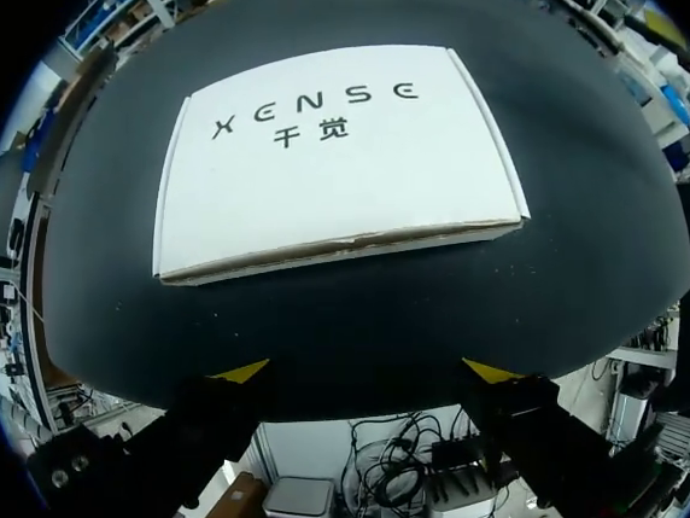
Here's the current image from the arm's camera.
> please estimate depth for the spot at pixel (567, 359)
Use cm.
12.0 cm
> please estimate depth for the spot at pixel (192, 374)
Use cm.
14.2 cm
> please estimate depth for the spot at pixel (506, 292)
Use cm.
13.4 cm
> please estimate depth for the closed white box located at (331, 158)
Use cm.
11.5 cm
> please estimate depth for the spot at pixel (399, 444)
Use cm.
68.5 cm
